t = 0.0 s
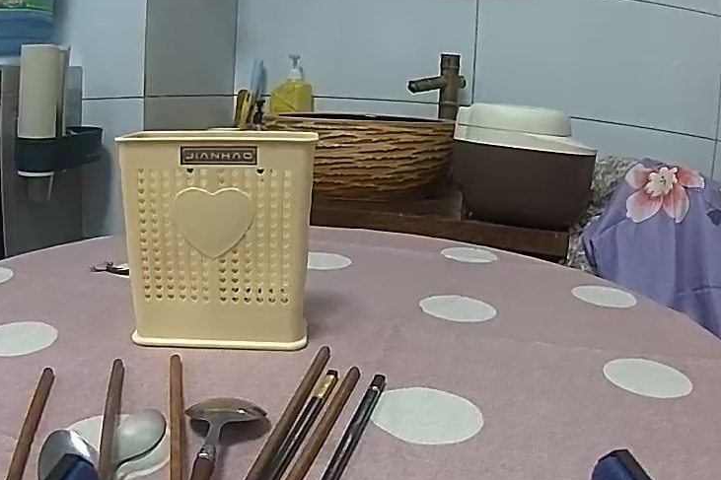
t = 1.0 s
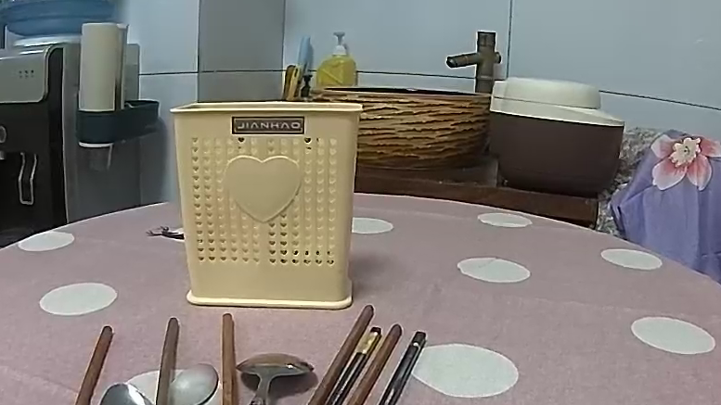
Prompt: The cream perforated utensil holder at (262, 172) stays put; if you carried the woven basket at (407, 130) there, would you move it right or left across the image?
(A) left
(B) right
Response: A

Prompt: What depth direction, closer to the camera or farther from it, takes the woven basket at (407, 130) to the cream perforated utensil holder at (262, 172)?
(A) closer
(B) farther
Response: A

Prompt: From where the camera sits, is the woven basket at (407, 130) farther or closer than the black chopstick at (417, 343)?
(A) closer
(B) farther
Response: B

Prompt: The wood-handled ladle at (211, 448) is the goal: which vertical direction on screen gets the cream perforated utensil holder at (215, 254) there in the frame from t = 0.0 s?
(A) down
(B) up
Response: A

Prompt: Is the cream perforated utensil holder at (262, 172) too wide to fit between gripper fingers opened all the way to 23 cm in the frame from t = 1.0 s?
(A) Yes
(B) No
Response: B

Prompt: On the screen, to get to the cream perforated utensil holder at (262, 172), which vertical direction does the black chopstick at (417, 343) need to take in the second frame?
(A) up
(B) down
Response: A

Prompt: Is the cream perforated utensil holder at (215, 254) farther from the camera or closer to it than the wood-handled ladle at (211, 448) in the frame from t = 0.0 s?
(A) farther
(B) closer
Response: A

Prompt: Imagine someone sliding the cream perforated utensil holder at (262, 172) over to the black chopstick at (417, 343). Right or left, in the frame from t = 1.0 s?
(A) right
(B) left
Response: A

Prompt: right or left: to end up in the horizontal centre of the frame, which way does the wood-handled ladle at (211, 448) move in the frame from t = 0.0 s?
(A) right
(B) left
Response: A

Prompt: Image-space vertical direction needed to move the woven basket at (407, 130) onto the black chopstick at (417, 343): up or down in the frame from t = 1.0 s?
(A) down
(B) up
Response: A

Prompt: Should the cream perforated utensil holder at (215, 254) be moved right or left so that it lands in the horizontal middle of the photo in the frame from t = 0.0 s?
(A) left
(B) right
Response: B

